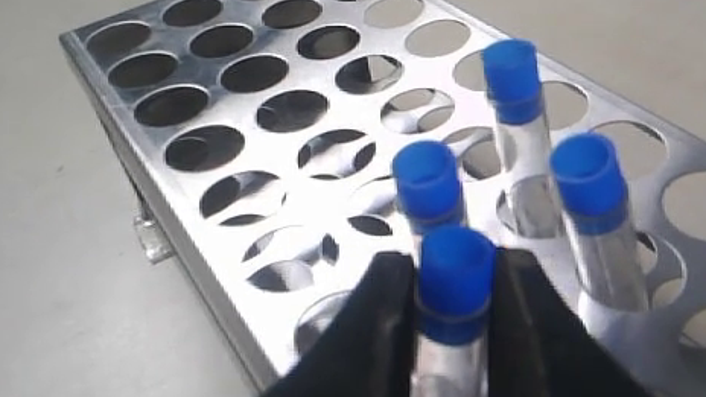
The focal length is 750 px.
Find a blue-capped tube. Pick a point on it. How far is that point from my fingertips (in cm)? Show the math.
Where the fingertips would meet: at (454, 303), depth ≈ 12.0 cm
Blue-capped tube: at (589, 180), depth ≈ 12.2 cm
Forward = object depth - fingertip depth = 12.2 - 12.0 = 0.2 cm
Right of the fingertips ≈ 2.2 cm
Down from the fingertips ≈ -1.9 cm
Straight-line distance = √(forward² + right² + down²) = √(0.2² + 2.2² + (-1.9)²) = 2.9 cm
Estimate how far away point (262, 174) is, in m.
0.19
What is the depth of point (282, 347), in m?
0.15
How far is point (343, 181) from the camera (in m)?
0.19
